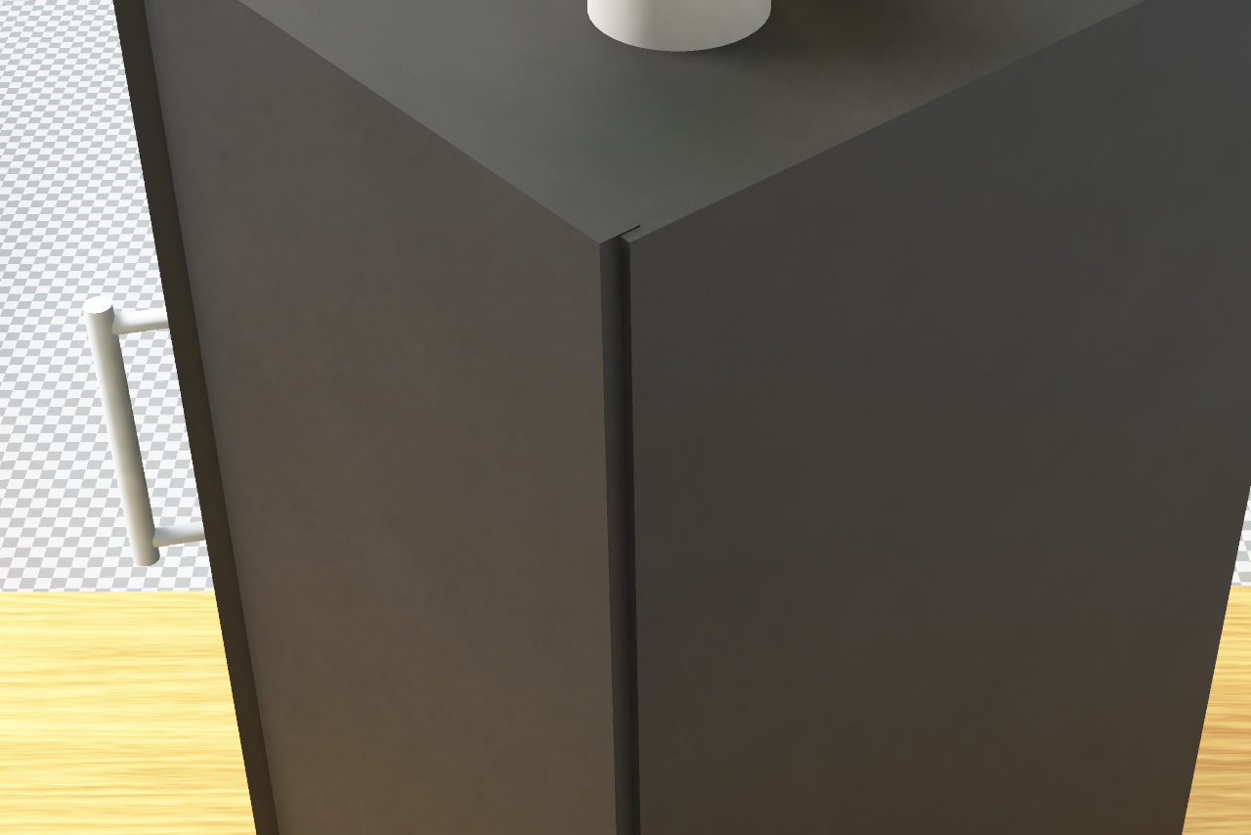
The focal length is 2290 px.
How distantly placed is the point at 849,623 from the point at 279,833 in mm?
322

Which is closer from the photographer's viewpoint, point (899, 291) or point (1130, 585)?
point (899, 291)

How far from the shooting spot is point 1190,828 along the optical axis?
1074mm

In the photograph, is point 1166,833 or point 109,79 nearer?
point 1166,833

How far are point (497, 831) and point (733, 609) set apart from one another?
137 millimetres

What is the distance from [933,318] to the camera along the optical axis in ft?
2.026

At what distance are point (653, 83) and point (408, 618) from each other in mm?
203

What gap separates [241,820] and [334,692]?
33.7 centimetres

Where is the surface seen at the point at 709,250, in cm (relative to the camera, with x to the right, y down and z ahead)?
(2.0, -4.0, 54.2)

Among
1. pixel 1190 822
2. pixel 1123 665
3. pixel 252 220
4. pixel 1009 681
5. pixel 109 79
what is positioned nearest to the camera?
pixel 252 220

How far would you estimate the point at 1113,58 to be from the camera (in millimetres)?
613

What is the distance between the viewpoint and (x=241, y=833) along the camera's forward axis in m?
1.082

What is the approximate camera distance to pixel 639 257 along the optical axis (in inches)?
20.77

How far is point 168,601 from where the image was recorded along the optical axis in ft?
3.969

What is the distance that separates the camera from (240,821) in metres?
1.087

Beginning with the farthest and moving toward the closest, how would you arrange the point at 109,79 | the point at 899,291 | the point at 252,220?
the point at 109,79, the point at 252,220, the point at 899,291

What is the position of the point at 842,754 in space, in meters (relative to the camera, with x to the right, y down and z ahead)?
(0.066, 0.103, 0.699)

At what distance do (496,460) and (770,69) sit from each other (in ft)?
0.410

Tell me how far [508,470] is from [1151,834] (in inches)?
15.48

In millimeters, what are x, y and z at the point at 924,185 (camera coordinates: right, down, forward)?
(76, -59, 586)

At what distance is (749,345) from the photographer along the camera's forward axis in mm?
570

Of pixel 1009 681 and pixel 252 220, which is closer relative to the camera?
pixel 252 220

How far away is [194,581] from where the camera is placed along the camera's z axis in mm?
2308
